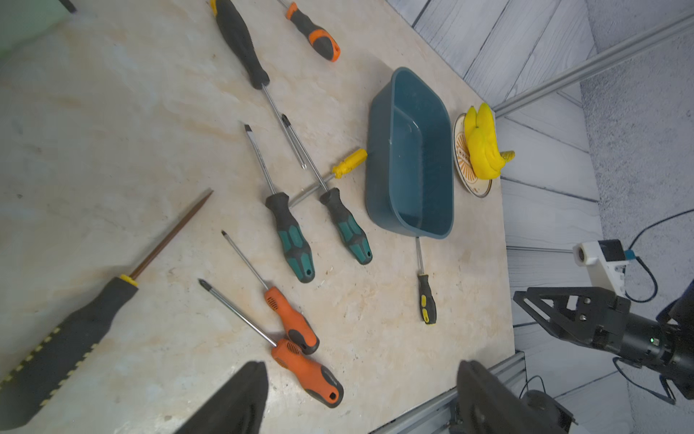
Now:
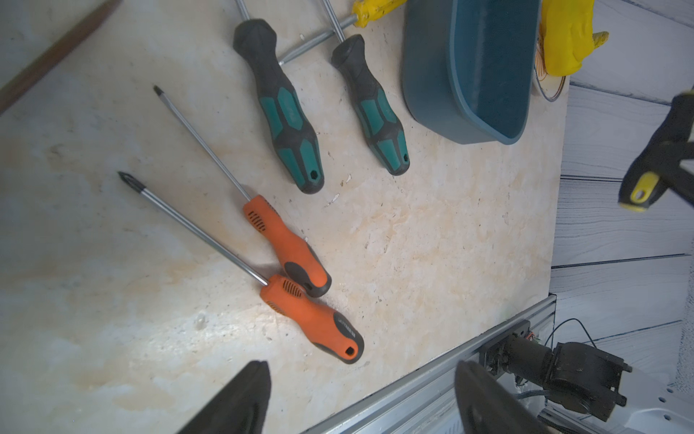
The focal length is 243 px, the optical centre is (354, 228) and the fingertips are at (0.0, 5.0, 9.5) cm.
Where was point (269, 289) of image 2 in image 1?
[277, 349]
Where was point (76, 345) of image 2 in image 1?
[161, 389]
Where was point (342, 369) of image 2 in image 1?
[328, 416]
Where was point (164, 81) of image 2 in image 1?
[227, 227]
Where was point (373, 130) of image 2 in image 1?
[346, 239]
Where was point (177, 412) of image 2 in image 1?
out of view
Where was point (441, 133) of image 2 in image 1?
[395, 232]
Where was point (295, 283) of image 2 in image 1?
[295, 344]
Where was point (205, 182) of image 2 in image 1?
[243, 280]
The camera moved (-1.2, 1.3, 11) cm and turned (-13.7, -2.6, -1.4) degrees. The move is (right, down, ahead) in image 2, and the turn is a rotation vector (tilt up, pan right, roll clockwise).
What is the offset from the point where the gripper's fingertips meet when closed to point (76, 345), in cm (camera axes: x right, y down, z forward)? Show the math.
Match in image 1: (161, 389)
Lens distortion: small
Without the rotation = (161, 389) rotated by (13.7, 2.6, 1.4) degrees = (195, 308)
Disparity in x = 195 - 76 = 119 px
Pixels from centre = 195 - 354 = -159 px
Depth = (focal length · move right - pixels from centre · move ahead) / disparity = (243 · (-1.2) - (-159) · 11) / 119 = (-291.6 - (-1749)) / 119 = 1457.4 / 119 = 12.2 cm
Right of the camera ≈ -14.0 cm
Down from the camera ≈ 5.5 cm
From the fingertips = (right, down, depth) - fingertips = (-14.0, 5.5, 12.2) - (0.0, 5.0, 9.5) = (-14.0, 0.5, 2.7) cm
Between the fingers? no
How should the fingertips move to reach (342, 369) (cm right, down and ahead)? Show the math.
Match in image 1: (328, 416)
Lens distortion: small, but non-square pixels can throw off triangulation
Estimated depth ≈ 23.2 cm
Right of the camera ≈ -1.1 cm
Down from the camera ≈ 12.5 cm
From the fingertips = (right, down, depth) - fingertips = (-1.1, 12.5, 23.2) - (0.0, 5.0, 9.5) = (-1.1, 7.5, 13.7) cm
Between the fingers? no
